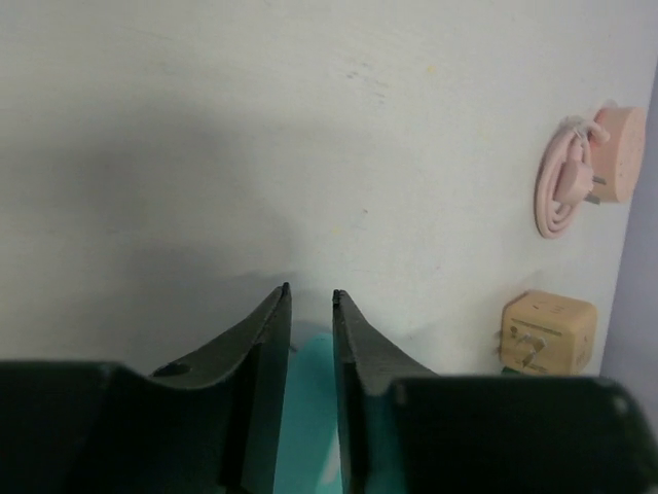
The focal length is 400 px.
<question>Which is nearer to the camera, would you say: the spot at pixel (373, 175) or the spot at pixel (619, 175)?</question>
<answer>The spot at pixel (373, 175) is nearer the lens.</answer>
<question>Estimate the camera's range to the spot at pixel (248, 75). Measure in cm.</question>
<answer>Around 15.3cm.</answer>
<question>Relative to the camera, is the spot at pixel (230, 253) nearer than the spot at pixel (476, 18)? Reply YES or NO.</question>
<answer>YES</answer>
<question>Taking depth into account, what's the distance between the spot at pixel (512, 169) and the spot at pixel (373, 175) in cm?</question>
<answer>It's about 15.9cm.</answer>
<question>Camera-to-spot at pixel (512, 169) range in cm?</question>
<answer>I'd estimate 31.0cm.</answer>
